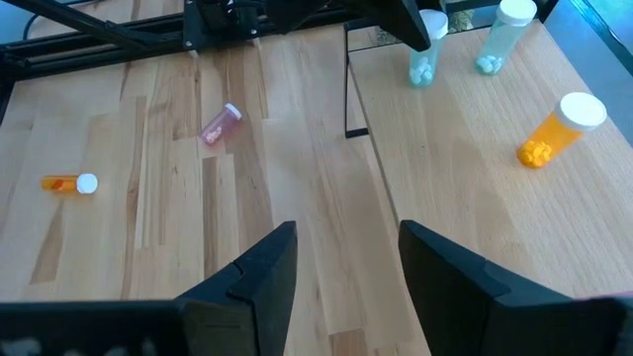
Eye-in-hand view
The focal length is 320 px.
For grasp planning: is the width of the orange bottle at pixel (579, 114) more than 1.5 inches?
no

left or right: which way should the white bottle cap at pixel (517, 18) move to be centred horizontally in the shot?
left

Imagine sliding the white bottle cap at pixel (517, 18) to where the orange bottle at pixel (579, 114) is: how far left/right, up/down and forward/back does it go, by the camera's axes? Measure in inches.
0.5 inches to the right, 3.2 inches down and 1.6 inches back

